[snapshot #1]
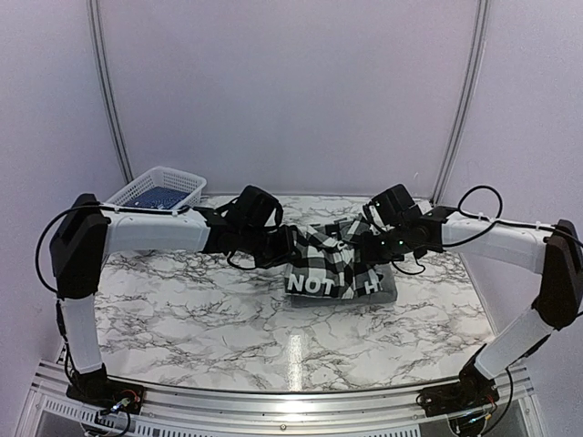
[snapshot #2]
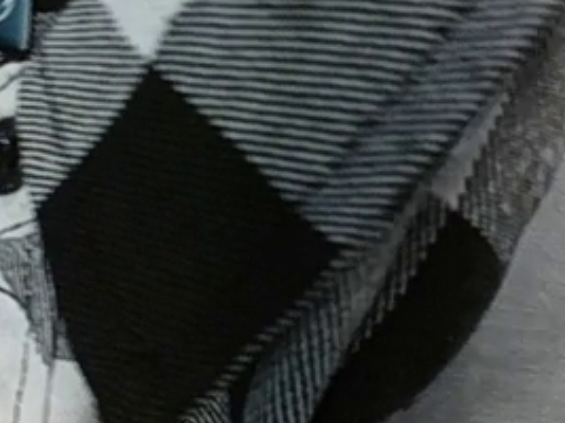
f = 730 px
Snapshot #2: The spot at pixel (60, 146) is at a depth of 85mm.
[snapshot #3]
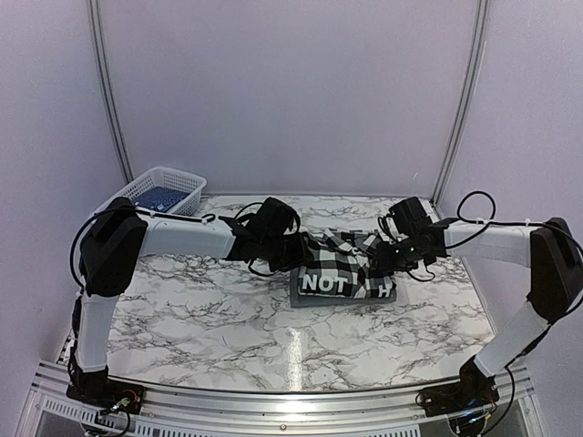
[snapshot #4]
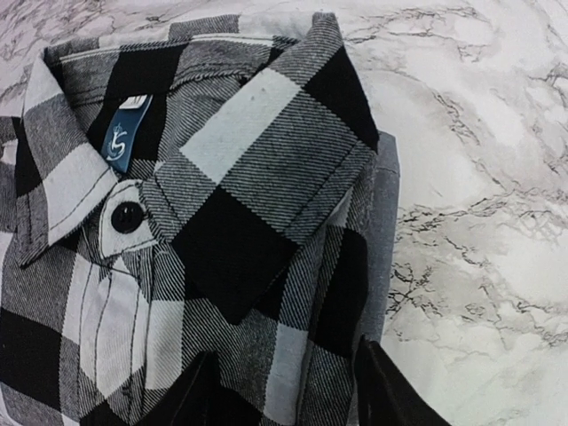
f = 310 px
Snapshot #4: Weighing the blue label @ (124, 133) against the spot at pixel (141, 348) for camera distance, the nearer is the spot at pixel (141, 348).
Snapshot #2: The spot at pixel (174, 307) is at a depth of 75mm.
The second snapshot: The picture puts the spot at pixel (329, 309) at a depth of 73mm.
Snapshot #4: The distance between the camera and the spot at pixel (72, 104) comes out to 125mm.
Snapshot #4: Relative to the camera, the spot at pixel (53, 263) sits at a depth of 104mm.
